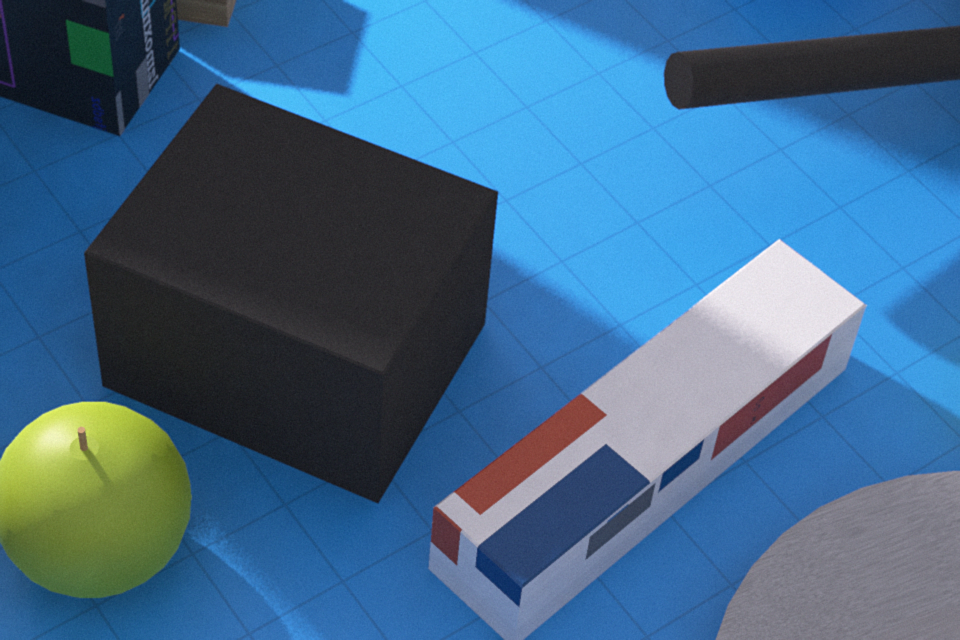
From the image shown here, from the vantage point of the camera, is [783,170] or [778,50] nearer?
[778,50]

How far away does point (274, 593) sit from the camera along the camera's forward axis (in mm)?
707

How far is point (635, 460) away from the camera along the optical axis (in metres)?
0.701

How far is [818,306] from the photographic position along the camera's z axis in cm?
74.8

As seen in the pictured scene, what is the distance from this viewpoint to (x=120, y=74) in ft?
2.666

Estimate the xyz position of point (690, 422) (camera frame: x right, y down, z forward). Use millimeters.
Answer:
(73, 35, 713)

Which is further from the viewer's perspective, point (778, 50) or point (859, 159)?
point (859, 159)

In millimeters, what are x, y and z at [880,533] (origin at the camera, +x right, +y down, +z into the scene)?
(139, 74, 719)

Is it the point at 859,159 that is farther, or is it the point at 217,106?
the point at 859,159

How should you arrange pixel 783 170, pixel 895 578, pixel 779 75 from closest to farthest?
1. pixel 895 578
2. pixel 779 75
3. pixel 783 170

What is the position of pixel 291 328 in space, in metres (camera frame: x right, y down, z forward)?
(-0.062, 0.003, 0.681)

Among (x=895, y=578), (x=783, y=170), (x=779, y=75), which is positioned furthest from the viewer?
(x=783, y=170)

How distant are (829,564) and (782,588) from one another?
0.021 m

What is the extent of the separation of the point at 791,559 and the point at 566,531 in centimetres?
8.2

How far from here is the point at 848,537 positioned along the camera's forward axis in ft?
2.346

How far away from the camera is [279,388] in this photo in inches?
27.74

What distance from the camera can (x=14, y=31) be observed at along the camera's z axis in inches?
31.81

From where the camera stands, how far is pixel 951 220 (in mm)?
833

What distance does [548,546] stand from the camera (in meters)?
0.678

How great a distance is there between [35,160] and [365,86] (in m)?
0.139

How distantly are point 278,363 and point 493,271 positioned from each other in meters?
0.135

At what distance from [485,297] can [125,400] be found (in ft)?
0.451
